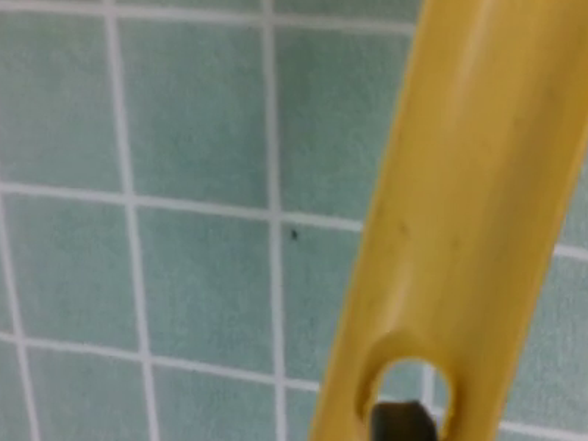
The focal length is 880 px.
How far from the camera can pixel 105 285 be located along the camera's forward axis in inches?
10.39

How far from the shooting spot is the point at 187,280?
254 mm

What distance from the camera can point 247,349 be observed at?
25.6 centimetres

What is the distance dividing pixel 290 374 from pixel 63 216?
8.0 cm

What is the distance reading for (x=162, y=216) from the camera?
251 mm

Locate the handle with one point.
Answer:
[487,180]

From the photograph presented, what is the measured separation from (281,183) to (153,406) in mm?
88

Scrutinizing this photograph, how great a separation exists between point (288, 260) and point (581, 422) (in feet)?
0.291

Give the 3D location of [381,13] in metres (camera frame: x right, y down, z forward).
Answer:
(0.021, -0.049, 0.212)

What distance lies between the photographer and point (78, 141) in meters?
0.250

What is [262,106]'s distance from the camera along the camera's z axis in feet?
0.755

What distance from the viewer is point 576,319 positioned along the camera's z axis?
0.741 feet

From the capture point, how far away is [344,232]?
23.3cm

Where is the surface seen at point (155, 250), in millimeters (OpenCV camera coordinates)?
(-40, 9, 255)

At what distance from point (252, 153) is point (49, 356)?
102mm
